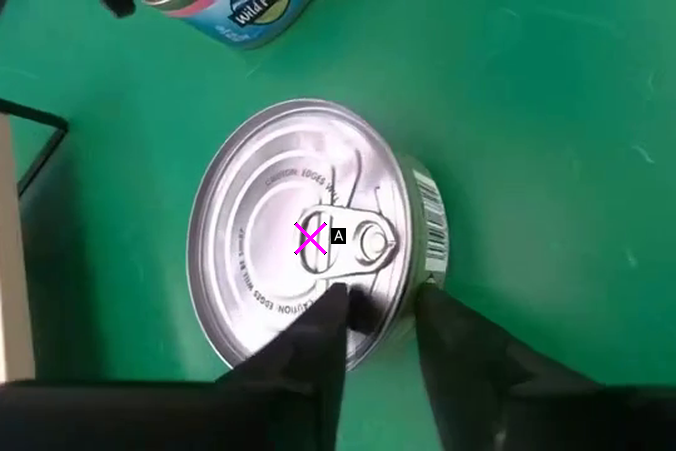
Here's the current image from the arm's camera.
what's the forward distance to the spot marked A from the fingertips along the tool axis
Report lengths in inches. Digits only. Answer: 0.4
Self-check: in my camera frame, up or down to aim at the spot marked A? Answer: up
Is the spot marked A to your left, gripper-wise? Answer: yes
